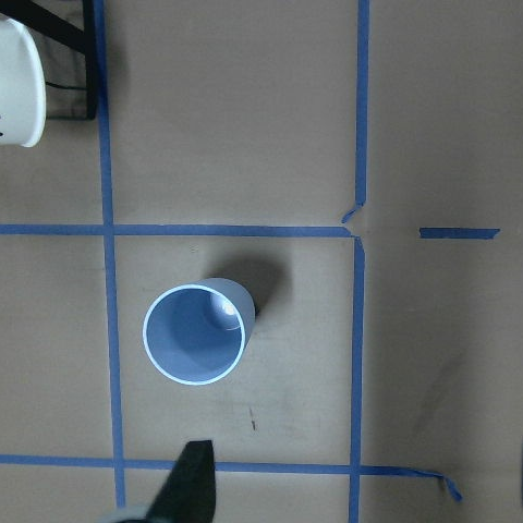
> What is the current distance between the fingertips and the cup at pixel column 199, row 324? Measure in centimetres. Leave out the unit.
34.9
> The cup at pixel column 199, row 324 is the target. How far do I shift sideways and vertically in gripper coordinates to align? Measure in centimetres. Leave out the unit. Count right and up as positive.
-13.8, -3.4
